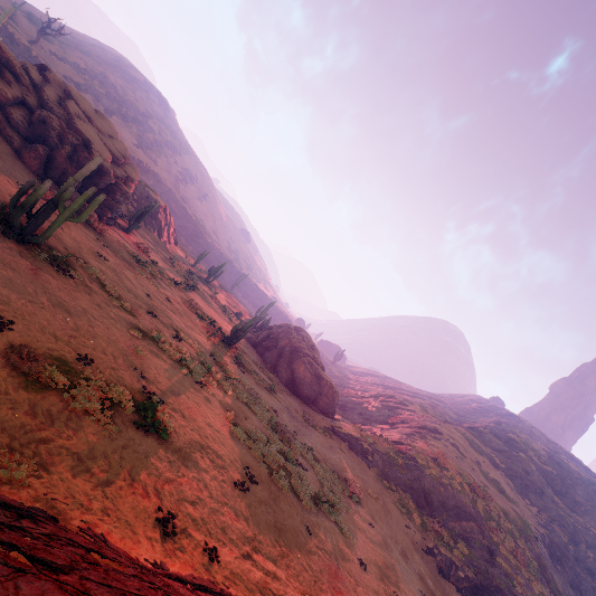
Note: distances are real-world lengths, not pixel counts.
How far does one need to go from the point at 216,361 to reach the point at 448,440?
35.7 m

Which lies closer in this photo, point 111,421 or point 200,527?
point 200,527

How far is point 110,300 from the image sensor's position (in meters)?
14.8

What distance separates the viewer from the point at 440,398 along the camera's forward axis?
2993 inches

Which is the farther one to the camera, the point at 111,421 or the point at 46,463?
the point at 111,421

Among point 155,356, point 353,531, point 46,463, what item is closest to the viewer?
point 46,463

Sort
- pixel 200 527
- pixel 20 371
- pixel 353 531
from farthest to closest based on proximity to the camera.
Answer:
1. pixel 353 531
2. pixel 200 527
3. pixel 20 371

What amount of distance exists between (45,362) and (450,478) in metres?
34.0

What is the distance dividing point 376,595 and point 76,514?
12.2 metres

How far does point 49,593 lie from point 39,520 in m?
1.99

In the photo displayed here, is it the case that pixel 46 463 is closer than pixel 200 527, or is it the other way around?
pixel 46 463

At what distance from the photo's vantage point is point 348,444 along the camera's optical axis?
93.9ft

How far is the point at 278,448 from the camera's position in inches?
657

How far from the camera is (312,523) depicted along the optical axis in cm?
1306

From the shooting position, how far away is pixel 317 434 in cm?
2665

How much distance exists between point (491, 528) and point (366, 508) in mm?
17029

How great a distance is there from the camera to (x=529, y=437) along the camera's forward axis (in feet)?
215

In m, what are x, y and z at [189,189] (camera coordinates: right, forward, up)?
(-23.04, 78.17, 22.80)

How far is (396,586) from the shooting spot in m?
14.8

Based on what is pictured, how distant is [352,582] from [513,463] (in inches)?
2029

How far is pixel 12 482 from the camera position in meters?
5.12

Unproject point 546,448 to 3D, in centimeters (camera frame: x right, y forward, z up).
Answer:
(4625, 6442, -2823)

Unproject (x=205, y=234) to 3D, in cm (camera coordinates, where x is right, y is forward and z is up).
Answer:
(-1821, 7157, 1229)
